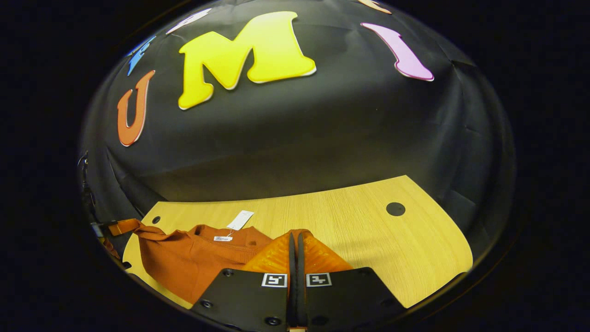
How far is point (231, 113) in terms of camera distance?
0.294 metres

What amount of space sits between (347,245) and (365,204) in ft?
0.458

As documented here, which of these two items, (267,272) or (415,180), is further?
(415,180)

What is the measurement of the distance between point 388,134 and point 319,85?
0.229 meters

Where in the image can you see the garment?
[184, 258]

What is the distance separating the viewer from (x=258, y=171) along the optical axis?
37.6 centimetres

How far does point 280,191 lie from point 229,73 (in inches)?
15.10

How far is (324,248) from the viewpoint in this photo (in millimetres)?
101

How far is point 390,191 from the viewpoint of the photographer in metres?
0.355

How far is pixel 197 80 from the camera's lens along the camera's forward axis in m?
0.245

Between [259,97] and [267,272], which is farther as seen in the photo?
[259,97]

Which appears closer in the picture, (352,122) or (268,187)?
(352,122)

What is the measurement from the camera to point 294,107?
11.48 inches

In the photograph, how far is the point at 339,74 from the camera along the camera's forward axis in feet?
0.831

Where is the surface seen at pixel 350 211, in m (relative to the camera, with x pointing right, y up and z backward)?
(0.128, -0.114, -0.322)

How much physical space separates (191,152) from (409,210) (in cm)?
60.3

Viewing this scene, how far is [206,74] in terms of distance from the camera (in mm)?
242

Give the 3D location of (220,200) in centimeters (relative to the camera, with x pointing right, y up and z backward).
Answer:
(-25.8, -11.8, -43.9)
